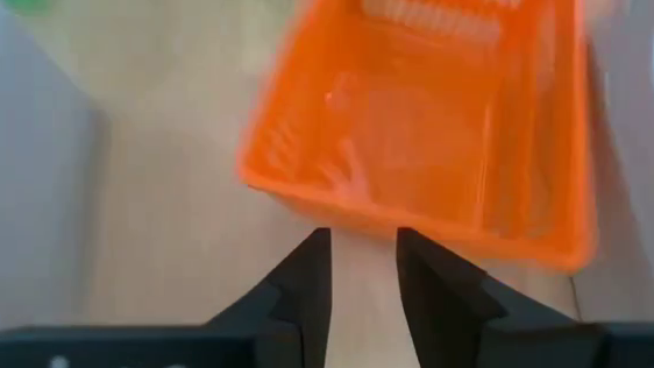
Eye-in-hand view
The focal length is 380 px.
[INFO] true distance the spot at (511, 188) to the spot at (264, 2) (centimetres): 17.3
[INFO] measured depth of the spot at (467, 267) (centimetres): 8.1
[INFO] the spot at (264, 2) distance from lens (centimetres): 22.4
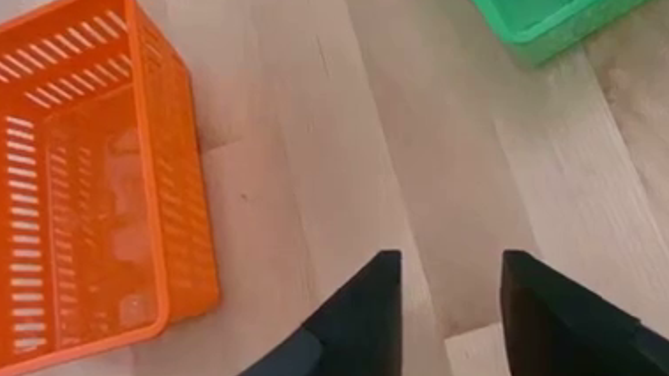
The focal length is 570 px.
[INFO] true distance the spot at (334, 32) to the spot at (466, 154) (centimetres): 8.9
[INFO] measured depth of the spot at (645, 258) (centimetres): 20.2
[INFO] the spot at (308, 262) distance from lens (centimetres): 25.0
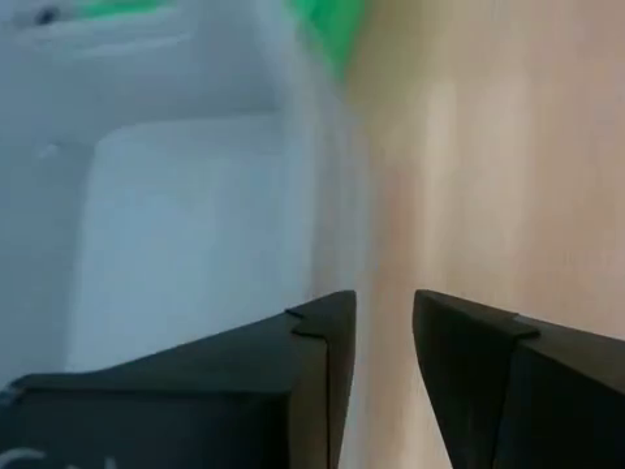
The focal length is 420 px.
[INFO] true distance the spot at (145, 223) to the spot at (475, 54) (centimetres): 18.2
[INFO] measured depth of the spot at (460, 255) (centimetres): 17.2
[INFO] the spot at (198, 233) distance from lens (centimetres): 21.7
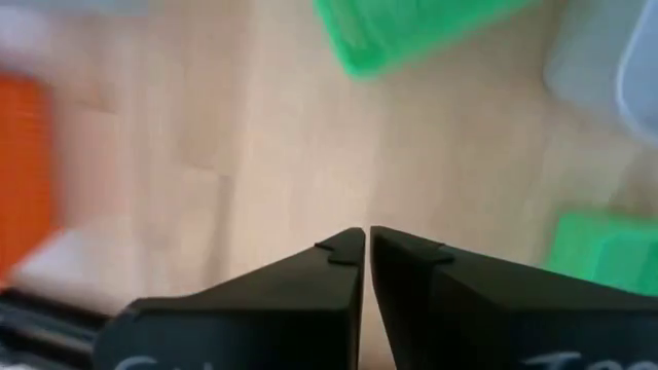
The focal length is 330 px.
[INFO] true distance the spot at (620, 21) to the spot at (504, 119) (centimetres): 7.1
[INFO] measured depth of the spot at (407, 56) (centimetres): 18.9
[INFO] the spot at (382, 114) distance from lens (centimetres): 20.0
